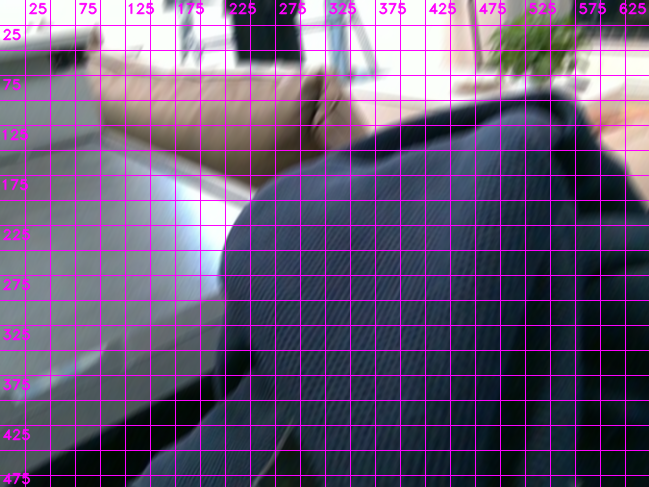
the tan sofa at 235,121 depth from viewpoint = 68.6 centimeters
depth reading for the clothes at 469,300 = 6.3 centimeters
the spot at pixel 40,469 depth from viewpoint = 18.7 centimeters
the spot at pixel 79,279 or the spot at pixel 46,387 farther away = The spot at pixel 79,279
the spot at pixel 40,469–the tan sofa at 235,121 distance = 54.8 centimeters
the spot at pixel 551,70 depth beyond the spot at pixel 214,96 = 138.3 centimeters
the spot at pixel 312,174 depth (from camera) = 9.6 centimeters
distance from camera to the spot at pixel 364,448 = 6.0 centimeters
